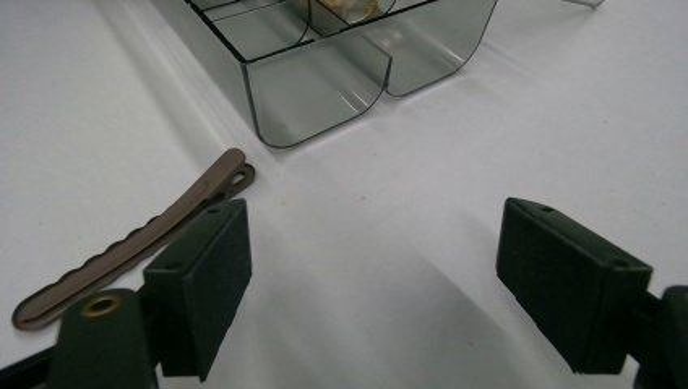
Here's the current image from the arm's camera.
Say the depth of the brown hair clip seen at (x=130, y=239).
~115 mm
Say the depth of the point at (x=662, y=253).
~126 mm
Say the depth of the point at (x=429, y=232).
~125 mm
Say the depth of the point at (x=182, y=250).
~66 mm
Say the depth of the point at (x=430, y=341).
~104 mm
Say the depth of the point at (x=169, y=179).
~132 mm
